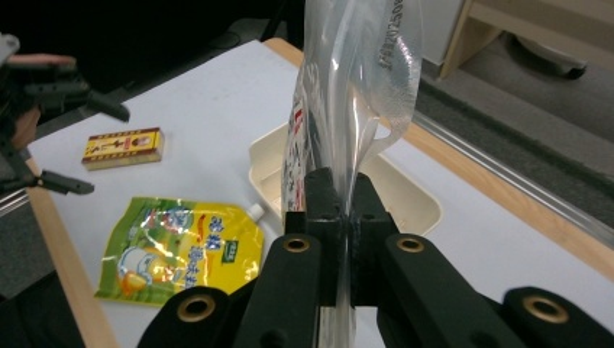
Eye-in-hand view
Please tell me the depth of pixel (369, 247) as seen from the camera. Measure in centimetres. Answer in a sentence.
Pixel (369, 247) has a depth from the camera of 8.0 centimetres.
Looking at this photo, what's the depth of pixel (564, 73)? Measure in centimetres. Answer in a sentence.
The depth of pixel (564, 73) is 152.5 centimetres.
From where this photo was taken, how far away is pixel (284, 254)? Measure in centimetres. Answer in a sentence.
Relative to the camera, pixel (284, 254) sits at a depth of 6.8 centimetres.
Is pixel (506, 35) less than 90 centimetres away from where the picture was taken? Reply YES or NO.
NO.
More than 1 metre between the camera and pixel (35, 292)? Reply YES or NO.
NO.
